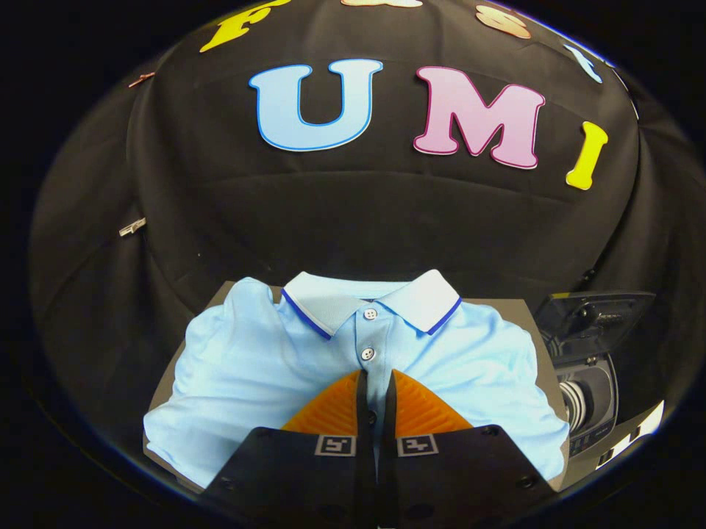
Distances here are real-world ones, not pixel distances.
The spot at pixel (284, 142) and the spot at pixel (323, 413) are 628 mm apart.
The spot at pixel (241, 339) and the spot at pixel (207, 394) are 68 mm apart.
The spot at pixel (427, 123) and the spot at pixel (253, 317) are 584 mm apart.
